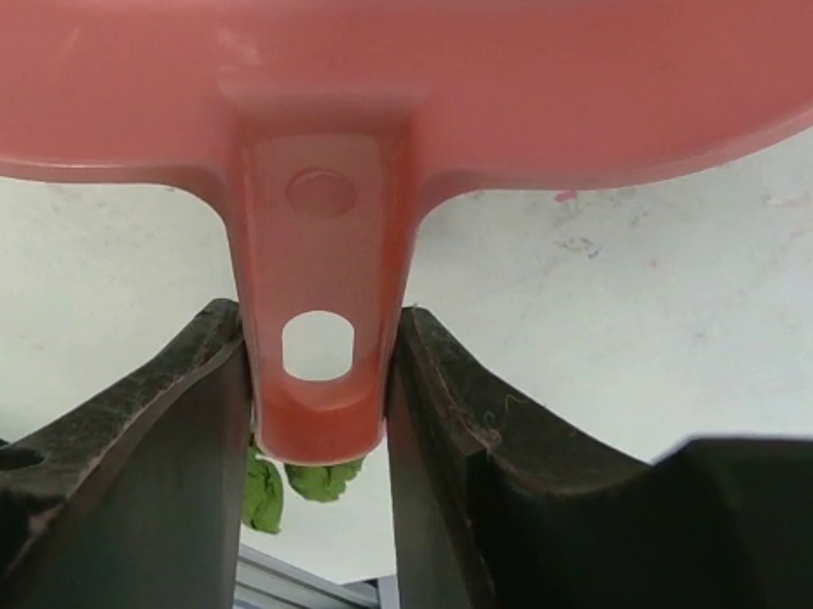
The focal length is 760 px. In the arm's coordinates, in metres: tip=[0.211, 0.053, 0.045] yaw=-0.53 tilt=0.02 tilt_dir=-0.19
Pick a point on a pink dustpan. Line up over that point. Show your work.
Pink dustpan: pixel (330, 16)
Spot straight below the gripper: (317, 318)
Error right in the picture ≈ 0.003 m
Error up in the picture ≈ 0.060 m
Picture right, in the arm's axes = (cos(yaw), sin(yaw)) = (cos(-0.53), sin(-0.53)) = (0.863, -0.506)
Picture up, in the arm's axes = (-sin(yaw), cos(yaw)) = (0.506, 0.863)
Move = error right × picture right + error up × picture up = 0.003 × (0.863, -0.506) + 0.060 × (0.506, 0.863) = (0.033, 0.050) m
New position = tip + move = (0.211, 0.053) + (0.033, 0.050) = (0.244, 0.103) m
Length of the move = √(0.033² + 0.050²) = 0.060 m
Lined up before moving (within 0.02 m)? 0.060 ≥ 0.02, so no
